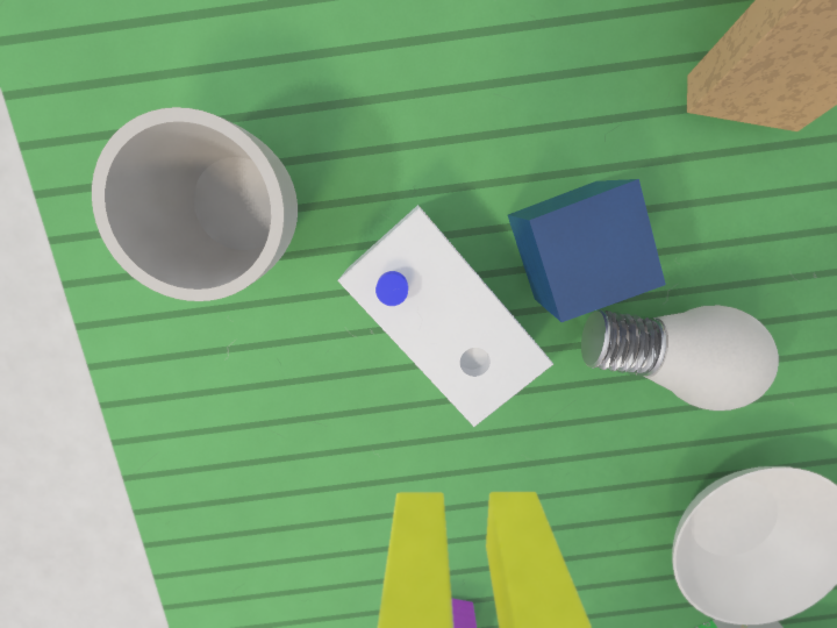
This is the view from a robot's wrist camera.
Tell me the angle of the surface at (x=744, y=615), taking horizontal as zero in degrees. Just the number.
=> 65
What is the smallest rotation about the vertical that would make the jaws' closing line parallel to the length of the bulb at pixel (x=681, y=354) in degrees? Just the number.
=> 10
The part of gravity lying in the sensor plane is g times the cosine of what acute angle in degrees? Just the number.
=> 76
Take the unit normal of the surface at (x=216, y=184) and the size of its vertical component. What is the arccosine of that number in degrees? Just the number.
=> 0
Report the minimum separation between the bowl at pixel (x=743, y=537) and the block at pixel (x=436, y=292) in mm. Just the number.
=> 102
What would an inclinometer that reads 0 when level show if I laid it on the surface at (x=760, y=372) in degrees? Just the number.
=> 14
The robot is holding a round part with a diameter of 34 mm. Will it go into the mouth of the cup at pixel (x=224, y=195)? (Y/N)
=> Y
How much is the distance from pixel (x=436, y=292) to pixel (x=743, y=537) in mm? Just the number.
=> 217
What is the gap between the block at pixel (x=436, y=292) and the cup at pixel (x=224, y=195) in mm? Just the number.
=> 23
